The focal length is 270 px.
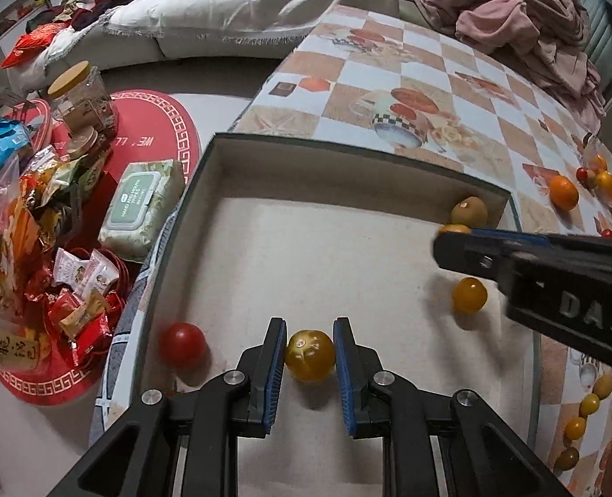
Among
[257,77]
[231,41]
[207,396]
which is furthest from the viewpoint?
[257,77]

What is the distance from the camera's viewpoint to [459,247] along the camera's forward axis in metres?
0.108

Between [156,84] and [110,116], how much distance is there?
908 millimetres

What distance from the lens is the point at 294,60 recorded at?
0.253 meters

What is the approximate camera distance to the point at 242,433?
6.5 centimetres

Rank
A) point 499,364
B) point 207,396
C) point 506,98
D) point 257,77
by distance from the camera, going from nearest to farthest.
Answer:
1. point 207,396
2. point 499,364
3. point 506,98
4. point 257,77

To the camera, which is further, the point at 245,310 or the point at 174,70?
the point at 174,70

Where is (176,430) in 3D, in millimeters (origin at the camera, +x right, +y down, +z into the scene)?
(-40, 55, 62)

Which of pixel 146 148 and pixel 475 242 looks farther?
pixel 146 148

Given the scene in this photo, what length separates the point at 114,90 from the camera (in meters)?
1.060

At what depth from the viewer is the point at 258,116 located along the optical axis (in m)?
0.208

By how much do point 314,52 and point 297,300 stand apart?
288 millimetres

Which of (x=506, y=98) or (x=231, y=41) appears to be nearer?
(x=506, y=98)

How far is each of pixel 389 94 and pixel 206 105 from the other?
1.014 m

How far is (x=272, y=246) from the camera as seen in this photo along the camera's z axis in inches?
6.21

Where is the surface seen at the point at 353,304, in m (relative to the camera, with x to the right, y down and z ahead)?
(0.026, 0.031, 0.146)

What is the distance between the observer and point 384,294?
0.149m

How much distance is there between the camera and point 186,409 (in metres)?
0.067

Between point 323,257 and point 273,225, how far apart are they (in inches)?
1.42

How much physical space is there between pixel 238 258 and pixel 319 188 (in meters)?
0.069

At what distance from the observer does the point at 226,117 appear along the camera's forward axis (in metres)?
0.954

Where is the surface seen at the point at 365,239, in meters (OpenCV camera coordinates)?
(0.036, -0.005, 0.163)

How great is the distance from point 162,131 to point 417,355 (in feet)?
1.843
